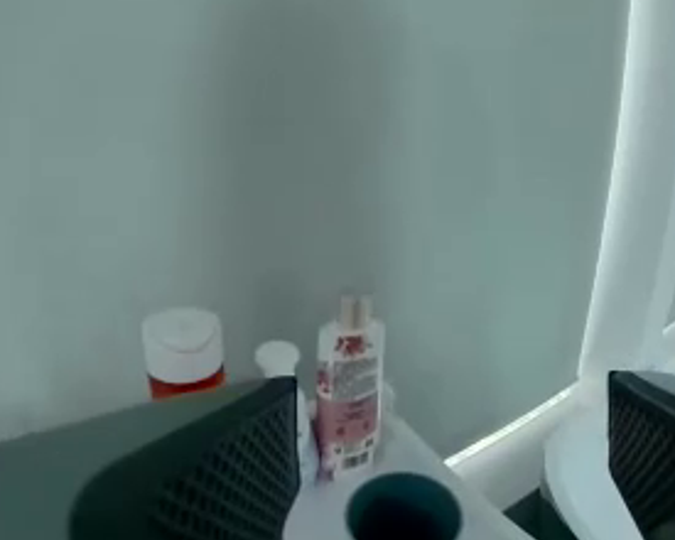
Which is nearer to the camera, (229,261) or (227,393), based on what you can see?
(227,393)

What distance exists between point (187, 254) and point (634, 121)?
3.516 ft

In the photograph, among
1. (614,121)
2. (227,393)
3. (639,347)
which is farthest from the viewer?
(639,347)

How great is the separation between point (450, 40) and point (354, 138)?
23.6cm

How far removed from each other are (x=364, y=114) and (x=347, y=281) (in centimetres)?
25.0

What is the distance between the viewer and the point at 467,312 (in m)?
0.712

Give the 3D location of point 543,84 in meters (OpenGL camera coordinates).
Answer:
(0.401, 0.375, -0.603)

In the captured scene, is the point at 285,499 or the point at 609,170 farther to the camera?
the point at 609,170

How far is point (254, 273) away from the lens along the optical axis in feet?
1.726

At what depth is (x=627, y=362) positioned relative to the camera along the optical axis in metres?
0.870

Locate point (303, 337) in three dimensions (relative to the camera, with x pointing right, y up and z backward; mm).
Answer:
(-52, -101, -584)

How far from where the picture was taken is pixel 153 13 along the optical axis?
37.7cm

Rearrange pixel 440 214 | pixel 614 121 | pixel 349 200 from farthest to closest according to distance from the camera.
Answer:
pixel 614 121 → pixel 440 214 → pixel 349 200

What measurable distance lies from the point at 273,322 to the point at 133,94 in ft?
1.122

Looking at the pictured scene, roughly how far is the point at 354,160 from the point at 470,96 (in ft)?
0.785

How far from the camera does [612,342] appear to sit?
90.4cm

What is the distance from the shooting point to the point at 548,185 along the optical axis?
0.696 metres

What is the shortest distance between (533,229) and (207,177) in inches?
24.93

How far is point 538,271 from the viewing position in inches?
30.24

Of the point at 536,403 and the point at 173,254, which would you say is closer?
the point at 173,254

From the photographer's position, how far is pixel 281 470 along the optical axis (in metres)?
0.085

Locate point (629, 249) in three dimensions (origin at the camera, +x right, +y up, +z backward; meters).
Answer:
(0.792, 0.029, -0.813)

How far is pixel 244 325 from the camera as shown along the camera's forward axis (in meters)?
0.545
